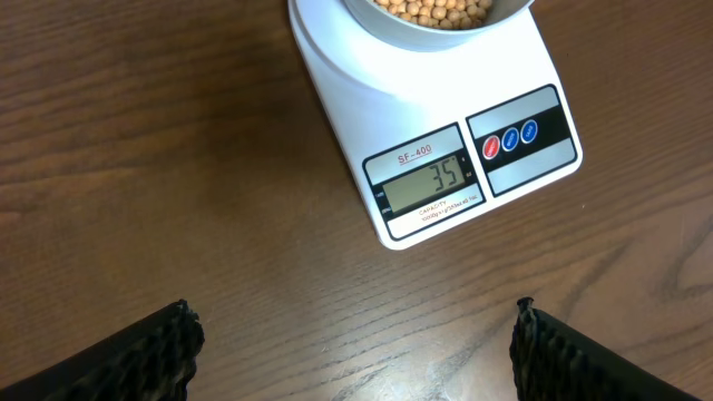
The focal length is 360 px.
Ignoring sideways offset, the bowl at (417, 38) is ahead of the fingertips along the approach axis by 119mm.
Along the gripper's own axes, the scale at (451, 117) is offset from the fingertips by 59mm to the right, 19mm up and 158mm forward.
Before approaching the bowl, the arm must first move 29mm to the right and 66mm up.
